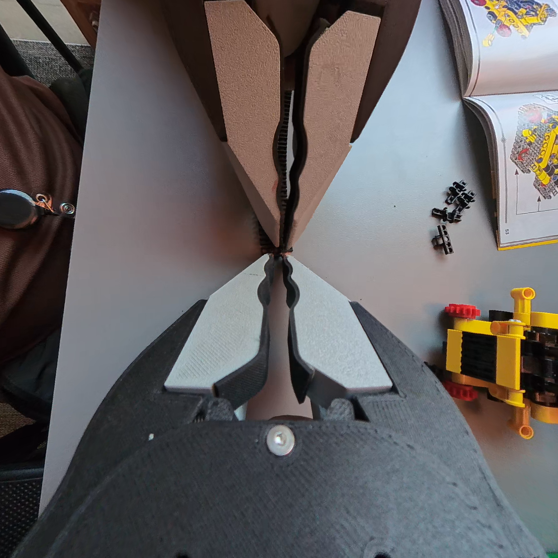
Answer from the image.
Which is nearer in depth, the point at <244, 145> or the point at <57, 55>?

The point at <244, 145> is in front.

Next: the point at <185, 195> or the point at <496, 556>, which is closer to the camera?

Looks like the point at <496, 556>.

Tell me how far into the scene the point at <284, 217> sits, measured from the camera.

Around 12.6 cm.

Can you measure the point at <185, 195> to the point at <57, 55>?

They're about 137.2 cm apart.

